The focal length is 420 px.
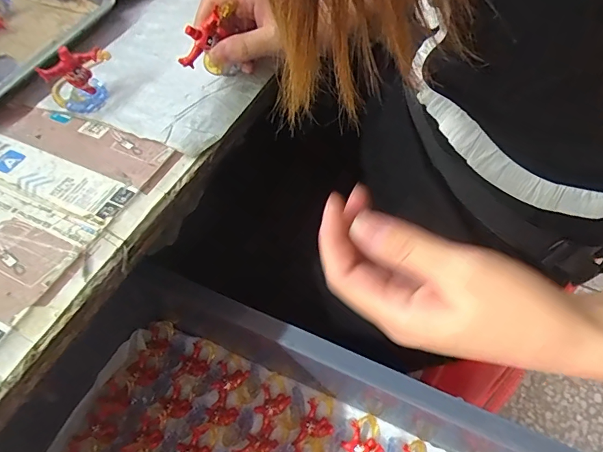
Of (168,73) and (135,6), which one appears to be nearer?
(168,73)

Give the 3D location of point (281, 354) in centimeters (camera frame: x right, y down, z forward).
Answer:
(-2.3, 14.8, 48.5)

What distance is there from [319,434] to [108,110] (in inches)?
14.35

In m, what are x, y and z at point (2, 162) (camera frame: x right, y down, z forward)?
(-0.238, -0.050, 0.337)

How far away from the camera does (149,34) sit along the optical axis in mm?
419

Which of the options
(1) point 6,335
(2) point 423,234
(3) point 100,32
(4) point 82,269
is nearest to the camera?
(2) point 423,234

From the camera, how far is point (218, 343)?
49.2 centimetres

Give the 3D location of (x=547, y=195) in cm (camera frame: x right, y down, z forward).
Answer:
(16.5, -2.1, 28.4)

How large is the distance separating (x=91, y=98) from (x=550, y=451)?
47.0cm

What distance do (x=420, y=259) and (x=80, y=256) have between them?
0.21 meters

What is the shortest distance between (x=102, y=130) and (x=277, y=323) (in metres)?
0.22

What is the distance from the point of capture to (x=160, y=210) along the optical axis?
0.30 meters

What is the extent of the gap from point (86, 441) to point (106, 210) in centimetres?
28.5

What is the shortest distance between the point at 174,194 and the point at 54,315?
0.11m

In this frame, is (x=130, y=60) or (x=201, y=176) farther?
(x=130, y=60)

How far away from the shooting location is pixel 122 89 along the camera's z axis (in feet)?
1.22

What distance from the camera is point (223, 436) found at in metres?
0.44

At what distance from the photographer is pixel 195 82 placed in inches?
14.36

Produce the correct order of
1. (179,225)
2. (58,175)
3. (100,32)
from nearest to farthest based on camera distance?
(58,175) → (179,225) → (100,32)

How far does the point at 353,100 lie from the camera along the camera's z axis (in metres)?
0.20

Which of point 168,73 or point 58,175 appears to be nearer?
point 58,175

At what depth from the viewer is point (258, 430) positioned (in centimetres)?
44.9

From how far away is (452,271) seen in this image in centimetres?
17.9
